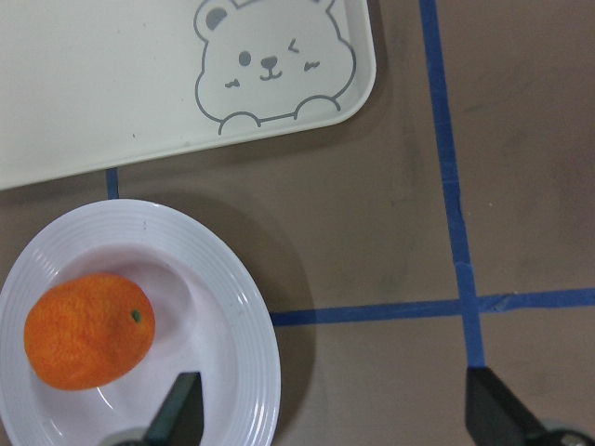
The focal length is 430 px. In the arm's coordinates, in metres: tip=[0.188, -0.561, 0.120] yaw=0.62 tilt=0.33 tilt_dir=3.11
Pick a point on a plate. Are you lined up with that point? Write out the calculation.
Plate: pixel (216, 332)
Where the gripper would land: (369, 328)
Error right in the picture ≈ -0.101 m
Error up in the picture ≈ -0.003 m
Picture right, in the arm's axes = (cos(yaw), sin(yaw)) = (cos(0.62), sin(0.62)) = (0.814, 0.581)
Picture up, in the arm's axes = (-sin(yaw), cos(yaw)) = (-0.581, 0.814)
Move = error right · picture right + error up · picture up = -0.101 · (0.814, 0.581) + (-0.003) · (-0.581, 0.814) = (-0.080, -0.061) m
Target = tip + move = (0.188, -0.561) + (-0.080, -0.061) = (0.108, -0.622) m
Distance to move = √((-0.080)² + (-0.061)²) = 0.101 m
Lined up (within 0.02 m)? 0.101 ≥ 0.02, so no
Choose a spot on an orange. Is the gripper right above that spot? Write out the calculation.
Orange: pixel (89, 327)
Where the gripper would land: (369, 328)
Error right in the picture ≈ -0.157 m
Error up in the picture ≈ 0.007 m
Picture right, in the arm's axes = (cos(yaw), sin(yaw)) = (cos(0.62), sin(0.62)) = (0.814, 0.581)
Picture up, in the arm's axes = (-sin(yaw), cos(yaw)) = (-0.581, 0.814)
Move = error right · picture right + error up · picture up = -0.157 · (0.814, 0.581) + 0.007 · (-0.581, 0.814) = (-0.132, -0.086) m
Target = tip + move = (0.188, -0.561) + (-0.132, -0.086) = (0.056, -0.647) m
Distance to move = √((-0.132)² + (-0.086)²) = 0.158 m
Lined up (within 0.02 m)? 0.158 ≥ 0.02, so no
